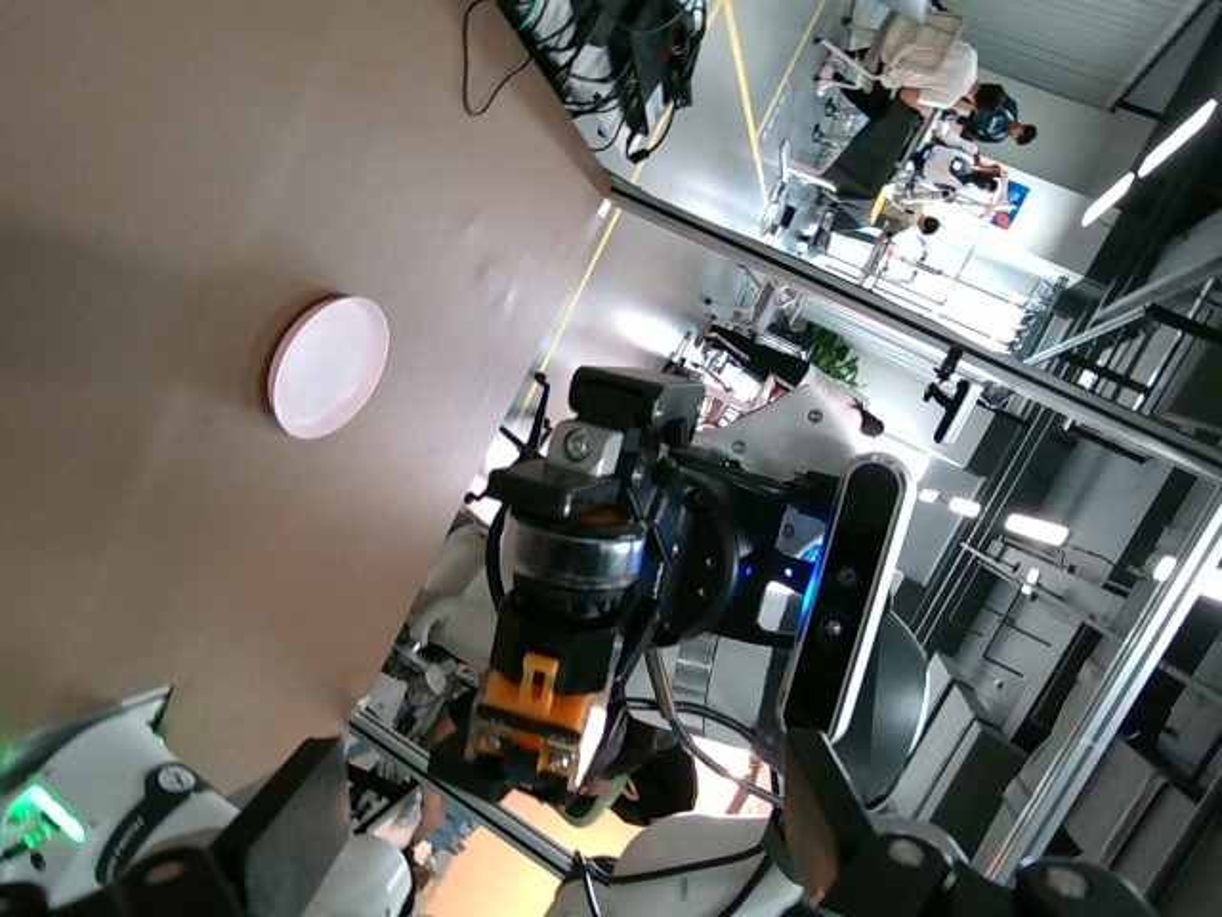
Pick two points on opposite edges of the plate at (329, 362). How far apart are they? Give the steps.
Physical size ≈ 18.8 cm
Edge pixels: (293, 433), (361, 298)
Apparent size = sqrt((361 - 293)^2 + (433 - 298)^2) = 151 px
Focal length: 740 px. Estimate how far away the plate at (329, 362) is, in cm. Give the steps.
Depth = focal length * physical size / apparent size = 740 * 18.8 / 151 = 92.1 cm
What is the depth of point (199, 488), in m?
0.827
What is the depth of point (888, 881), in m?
0.098
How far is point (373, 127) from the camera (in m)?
0.806
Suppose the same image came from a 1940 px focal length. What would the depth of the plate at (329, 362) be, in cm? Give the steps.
Depth = focal length * physical size / apparent size = 1940 * 18.8 / 151 = 241.5 cm
